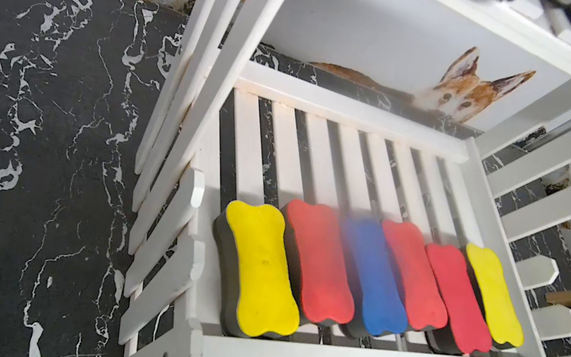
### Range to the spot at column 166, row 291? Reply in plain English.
About 18.6 centimetres from the camera.

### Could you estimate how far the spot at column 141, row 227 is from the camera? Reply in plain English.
The camera is 29.6 centimetres from the spot at column 141, row 227.

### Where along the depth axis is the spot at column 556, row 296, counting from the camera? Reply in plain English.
It's roughly 64.7 centimetres from the lens.

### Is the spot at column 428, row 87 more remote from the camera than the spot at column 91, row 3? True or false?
True

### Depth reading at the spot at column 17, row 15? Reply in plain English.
Roughly 36.5 centimetres from the viewpoint.

